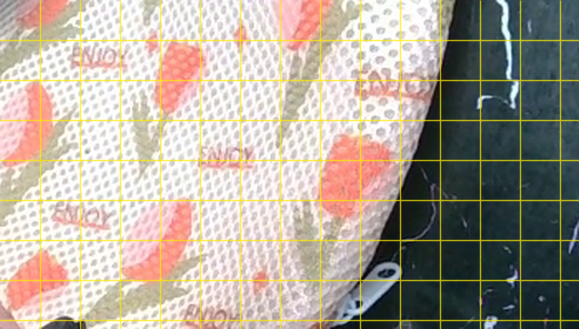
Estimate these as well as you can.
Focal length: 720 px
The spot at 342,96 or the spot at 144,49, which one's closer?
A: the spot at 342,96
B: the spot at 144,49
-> A
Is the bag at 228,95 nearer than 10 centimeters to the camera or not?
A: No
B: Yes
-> A
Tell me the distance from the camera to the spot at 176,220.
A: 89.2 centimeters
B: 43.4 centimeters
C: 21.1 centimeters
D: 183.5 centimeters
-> C
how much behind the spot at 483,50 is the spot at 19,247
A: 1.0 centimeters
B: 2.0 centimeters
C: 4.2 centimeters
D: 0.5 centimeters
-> C
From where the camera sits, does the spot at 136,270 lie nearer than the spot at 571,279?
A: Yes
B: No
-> B
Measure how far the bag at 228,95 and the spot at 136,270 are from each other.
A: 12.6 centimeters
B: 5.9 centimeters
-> B
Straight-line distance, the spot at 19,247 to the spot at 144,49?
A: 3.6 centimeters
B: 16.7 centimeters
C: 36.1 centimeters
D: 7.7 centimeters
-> D
